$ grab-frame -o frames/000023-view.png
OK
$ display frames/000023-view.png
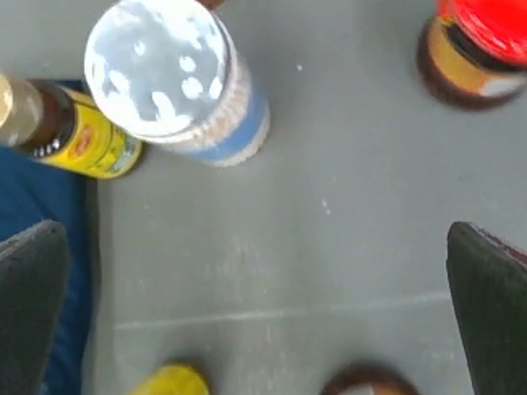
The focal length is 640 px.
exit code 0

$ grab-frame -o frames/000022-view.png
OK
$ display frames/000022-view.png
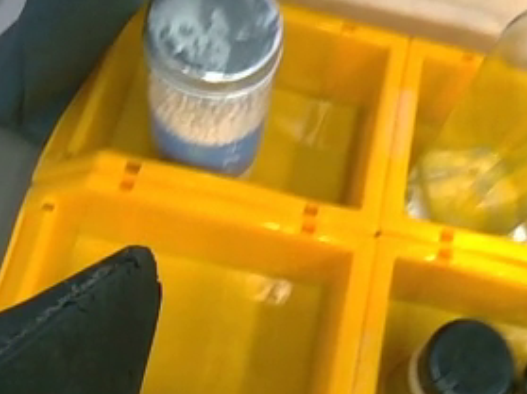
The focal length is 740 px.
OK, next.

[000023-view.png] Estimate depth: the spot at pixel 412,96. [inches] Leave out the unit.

14.8

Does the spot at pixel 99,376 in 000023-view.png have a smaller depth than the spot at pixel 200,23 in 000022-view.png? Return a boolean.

false

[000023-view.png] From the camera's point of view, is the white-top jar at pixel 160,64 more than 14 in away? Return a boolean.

false

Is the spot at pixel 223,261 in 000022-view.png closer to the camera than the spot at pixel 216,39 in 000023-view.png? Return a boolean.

false

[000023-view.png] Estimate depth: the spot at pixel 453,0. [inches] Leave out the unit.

9.7

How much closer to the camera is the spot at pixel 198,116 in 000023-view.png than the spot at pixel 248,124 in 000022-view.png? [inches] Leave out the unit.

4.3

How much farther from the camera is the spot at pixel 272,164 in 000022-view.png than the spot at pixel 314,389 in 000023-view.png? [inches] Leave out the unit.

3.1

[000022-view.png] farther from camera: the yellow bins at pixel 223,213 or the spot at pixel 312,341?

spot at pixel 312,341

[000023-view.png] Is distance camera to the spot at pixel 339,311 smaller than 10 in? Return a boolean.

false

